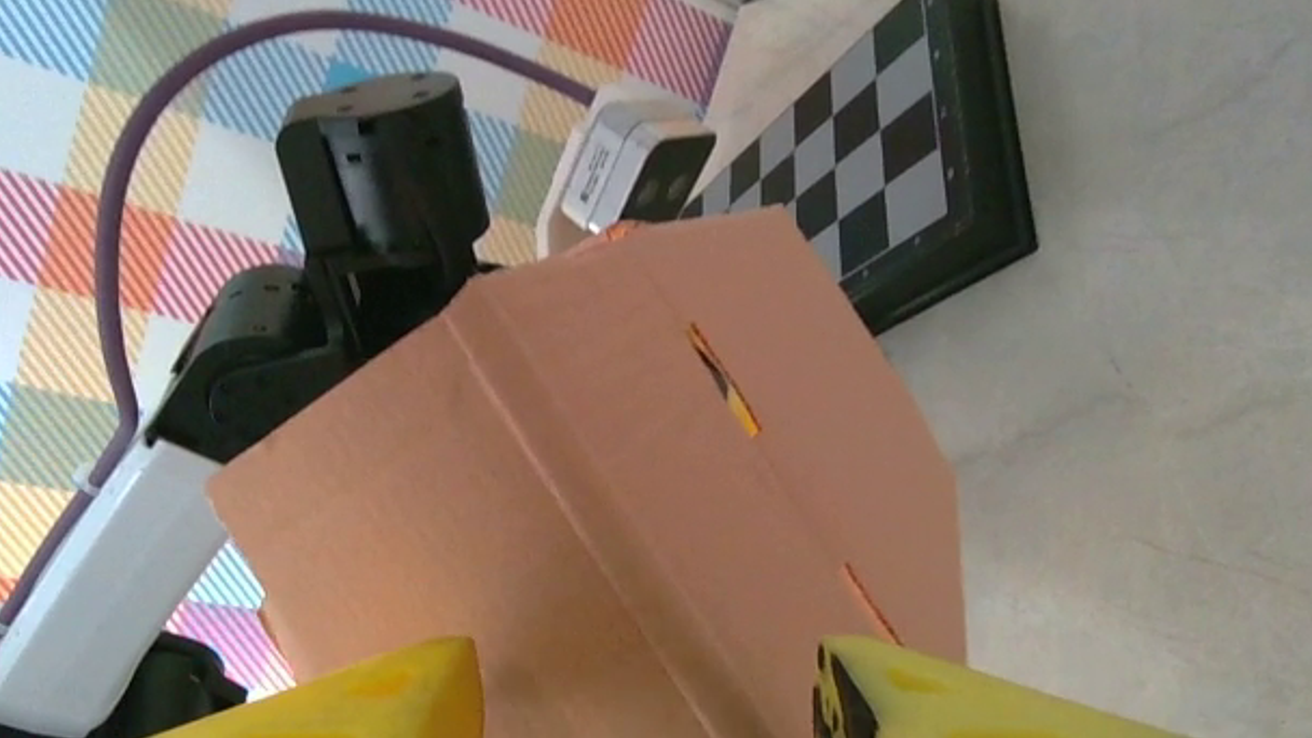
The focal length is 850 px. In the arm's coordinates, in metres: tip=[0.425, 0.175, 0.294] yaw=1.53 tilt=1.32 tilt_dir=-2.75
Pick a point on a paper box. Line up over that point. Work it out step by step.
Paper box: at (648, 471)
Going straight down, the gripper lands at: (715, 691)
Gap right in the picture ~ -0.003 m
Gap up in the picture ~ 0.029 m
Picture right, in the arm's axes = (cos(yaw), sin(yaw)) = (cos(1.53), sin(1.53)) = (0.041, 0.999)
Picture up, in the arm's axes = (-sin(yaw), cos(yaw)) = (-0.999, 0.041)
Move = gap right * picture right + gap up * picture up = -0.003 * (0.041, 0.999) + 0.029 * (-0.999, 0.041) = (-0.029, -0.002) m
Goal = tip + move = (0.425, 0.175) + (-0.029, -0.002) = (0.396, 0.173) m
Distance to move = sqrt((-0.029)**2 + (-0.002)**2) = 0.029 m
Lined up to begin with (within 0.02 m)? 0.029 >= 0.02, so no
